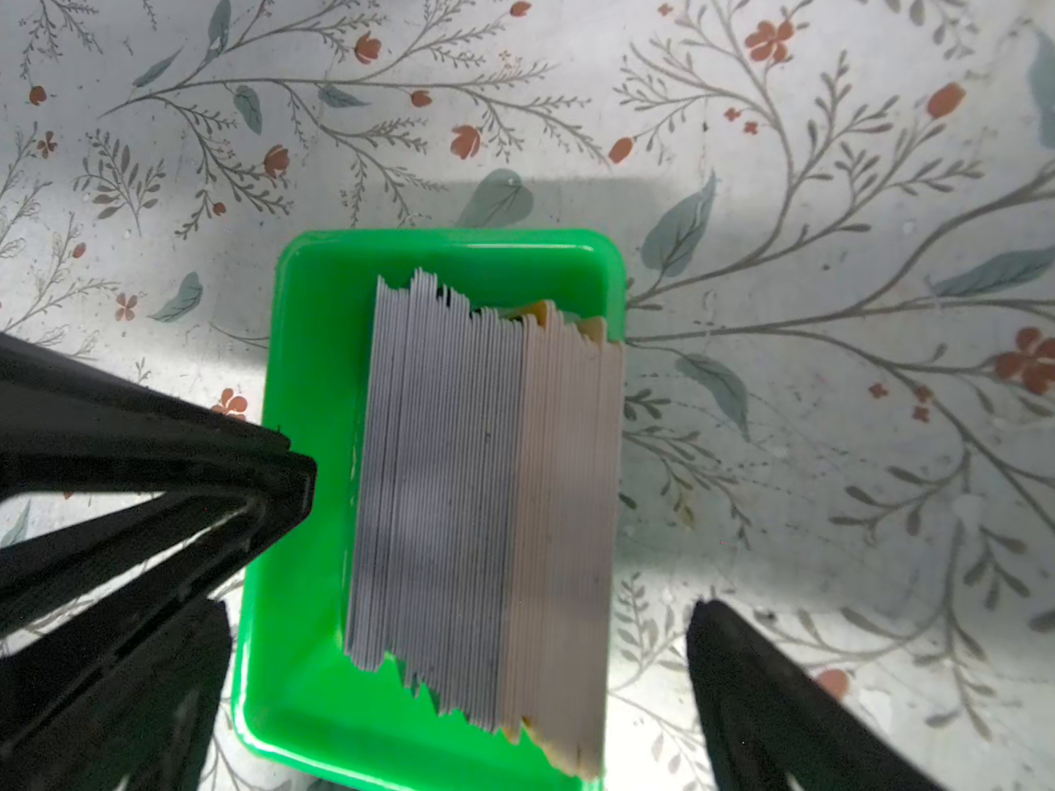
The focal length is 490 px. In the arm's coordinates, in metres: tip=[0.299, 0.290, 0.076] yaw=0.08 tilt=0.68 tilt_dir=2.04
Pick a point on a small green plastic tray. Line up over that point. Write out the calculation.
Small green plastic tray: pixel (331, 718)
Where the gripper would land: (476, 599)
Offset right in the image ≈ -0.046 m
Offset up in the image ≈ -0.038 m
Image right, in the arm's axes = (cos(yaw), sin(yaw)) = (cos(0.08), sin(0.08)) = (0.997, 0.080)
Image up, in the arm's axes = (-sin(yaw), cos(yaw)) = (-0.080, 0.997)
Move = offset right × image right + offset up × image up = -0.046 × (0.997, 0.080) + (-0.038) × (-0.080, 0.997) = (-0.043, -0.042) m
New position = tip + move = (0.299, 0.290) + (-0.043, -0.042) = (0.256, 0.248) m
Length of the move = √((-0.043)² + (-0.042)²) = 0.060 m
Lined up to begin with (within 0.02 m)? 0.060 ≥ 0.02, so no
